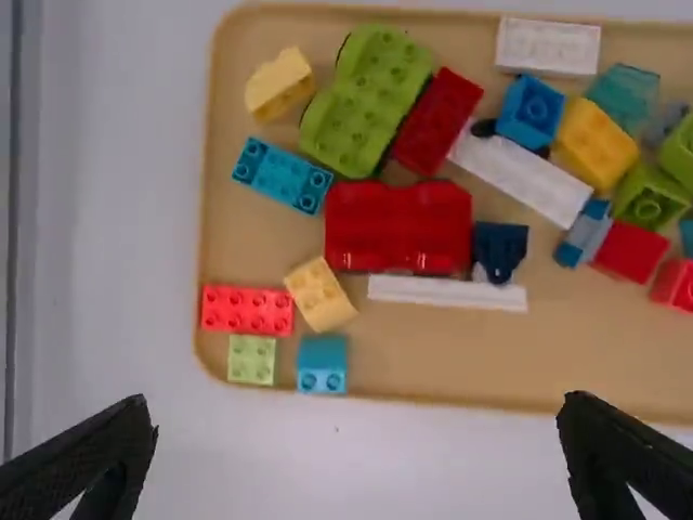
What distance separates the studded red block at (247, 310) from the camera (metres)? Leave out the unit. 0.294
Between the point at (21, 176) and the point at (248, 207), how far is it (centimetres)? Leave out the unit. 17.4
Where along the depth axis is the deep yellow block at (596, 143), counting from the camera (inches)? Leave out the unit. 10.6
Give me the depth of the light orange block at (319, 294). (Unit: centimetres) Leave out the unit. 28.6
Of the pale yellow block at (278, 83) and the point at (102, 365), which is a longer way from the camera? point at (102, 365)
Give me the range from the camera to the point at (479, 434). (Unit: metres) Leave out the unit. 0.307
